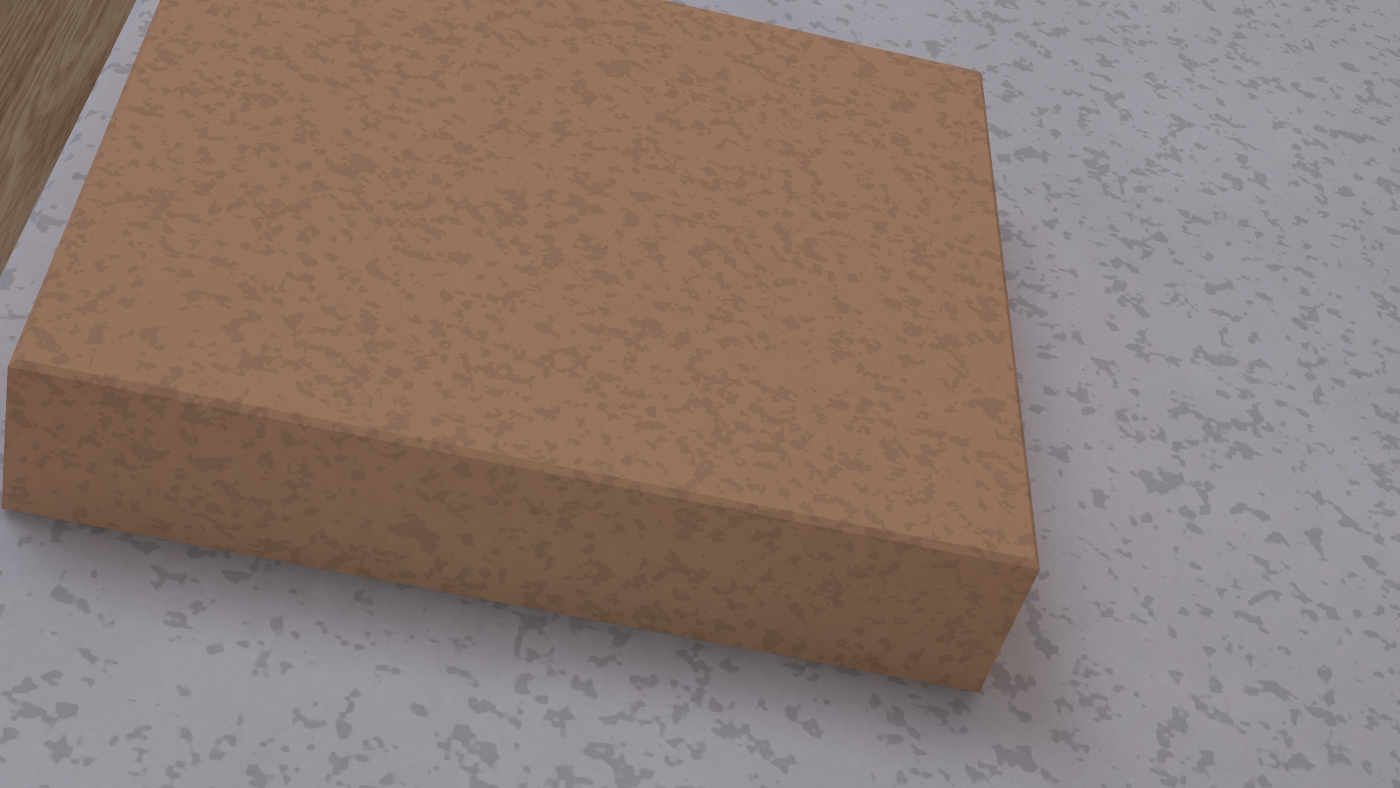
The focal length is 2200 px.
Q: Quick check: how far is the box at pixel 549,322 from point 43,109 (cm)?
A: 125.0
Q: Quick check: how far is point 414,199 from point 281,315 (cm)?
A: 3.2
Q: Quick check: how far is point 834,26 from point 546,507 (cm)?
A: 16.9
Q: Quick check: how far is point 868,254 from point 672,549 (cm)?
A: 6.3
